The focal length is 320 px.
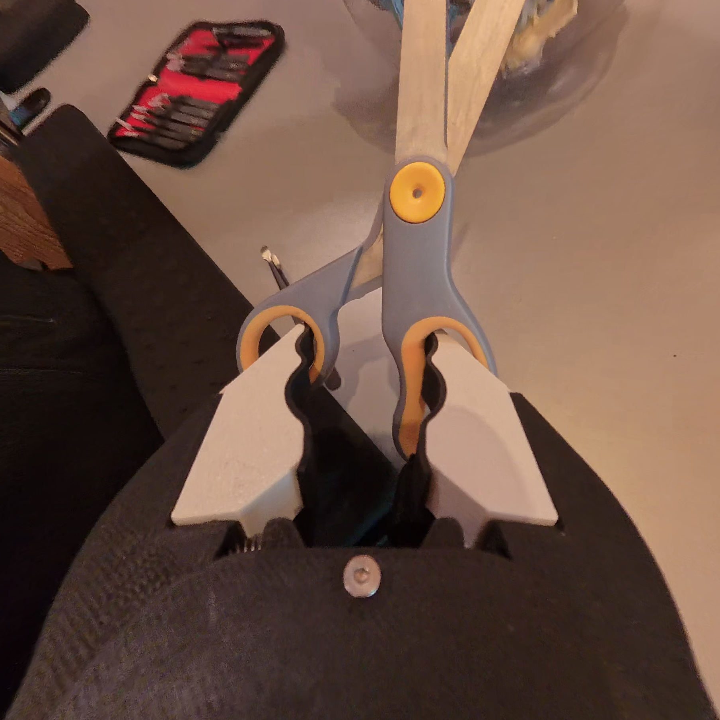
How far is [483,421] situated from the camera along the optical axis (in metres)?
0.082

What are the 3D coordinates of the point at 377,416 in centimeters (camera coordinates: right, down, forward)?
(1.1, 3.4, 19.4)

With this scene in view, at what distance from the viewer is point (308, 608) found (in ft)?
0.153

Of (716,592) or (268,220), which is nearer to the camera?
(716,592)

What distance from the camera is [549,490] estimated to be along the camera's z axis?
0.217 feet

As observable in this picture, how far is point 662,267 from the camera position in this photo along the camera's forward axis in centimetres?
17.1

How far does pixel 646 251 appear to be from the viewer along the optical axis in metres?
0.176

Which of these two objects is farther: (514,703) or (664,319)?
(664,319)

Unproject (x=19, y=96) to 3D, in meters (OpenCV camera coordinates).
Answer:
(-0.527, -0.409, 0.500)

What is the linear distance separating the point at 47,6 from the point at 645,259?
2.711ft

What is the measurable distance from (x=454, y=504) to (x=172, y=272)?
0.269 metres

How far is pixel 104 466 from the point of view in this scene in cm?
18.7

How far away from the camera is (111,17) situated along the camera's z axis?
0.491 meters

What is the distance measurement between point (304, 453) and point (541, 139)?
10.37 inches

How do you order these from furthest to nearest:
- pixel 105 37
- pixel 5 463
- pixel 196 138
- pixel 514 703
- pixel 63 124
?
pixel 105 37, pixel 63 124, pixel 196 138, pixel 5 463, pixel 514 703

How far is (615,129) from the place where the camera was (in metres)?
0.202

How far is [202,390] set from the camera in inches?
8.31

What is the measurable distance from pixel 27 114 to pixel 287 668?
73.8 centimetres

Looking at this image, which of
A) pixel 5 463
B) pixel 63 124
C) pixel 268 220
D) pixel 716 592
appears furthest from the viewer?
pixel 63 124

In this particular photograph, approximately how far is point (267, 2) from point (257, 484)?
54.9 centimetres

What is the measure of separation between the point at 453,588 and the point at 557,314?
0.175m

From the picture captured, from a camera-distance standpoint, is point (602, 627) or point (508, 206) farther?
point (508, 206)

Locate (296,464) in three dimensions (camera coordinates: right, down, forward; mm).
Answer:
(-14, 23, 71)
